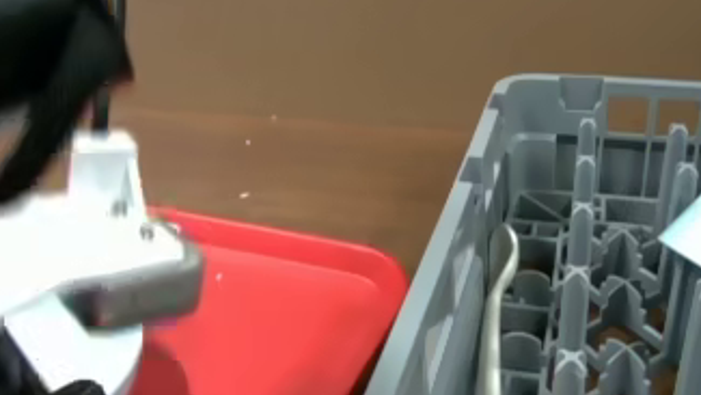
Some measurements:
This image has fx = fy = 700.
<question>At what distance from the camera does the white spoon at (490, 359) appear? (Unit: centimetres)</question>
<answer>Approximately 33.0 centimetres.</answer>
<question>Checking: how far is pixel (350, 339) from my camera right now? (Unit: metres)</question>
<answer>Approximately 0.392 metres.</answer>
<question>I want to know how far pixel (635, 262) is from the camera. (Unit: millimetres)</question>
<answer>Approximately 386 millimetres.</answer>
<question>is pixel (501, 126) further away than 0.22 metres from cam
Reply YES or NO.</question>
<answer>YES.</answer>
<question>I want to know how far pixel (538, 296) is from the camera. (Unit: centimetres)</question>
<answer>Approximately 37.9 centimetres.</answer>
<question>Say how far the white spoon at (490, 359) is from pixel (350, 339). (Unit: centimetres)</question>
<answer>Approximately 9.0 centimetres.</answer>
